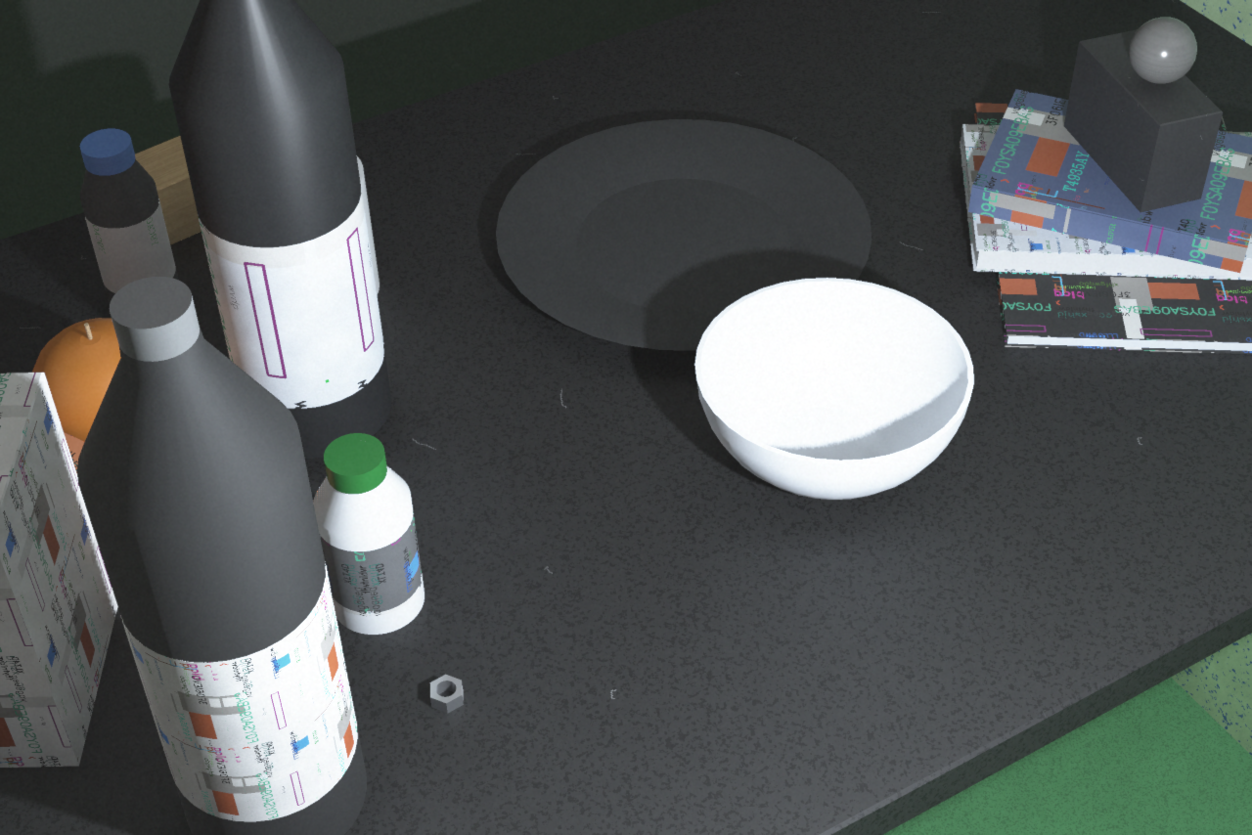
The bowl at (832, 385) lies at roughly 1072 mm from the camera.
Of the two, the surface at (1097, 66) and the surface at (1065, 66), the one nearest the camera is the surface at (1097, 66).
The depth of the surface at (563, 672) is 931 mm.
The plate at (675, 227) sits 1192 mm from the camera.
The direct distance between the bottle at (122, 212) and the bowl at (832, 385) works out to 439 mm.
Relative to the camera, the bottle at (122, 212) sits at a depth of 1088 mm.
